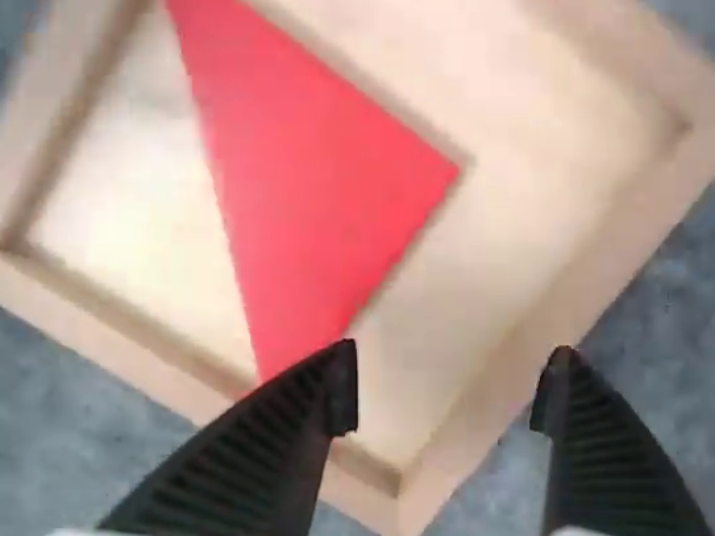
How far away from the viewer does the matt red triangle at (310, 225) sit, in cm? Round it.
12cm
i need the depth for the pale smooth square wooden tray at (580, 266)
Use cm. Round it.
12cm
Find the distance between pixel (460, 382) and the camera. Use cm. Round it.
14cm
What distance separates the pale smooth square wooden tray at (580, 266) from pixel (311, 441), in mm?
65mm
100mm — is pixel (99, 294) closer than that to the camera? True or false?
false
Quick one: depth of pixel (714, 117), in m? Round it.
0.11m
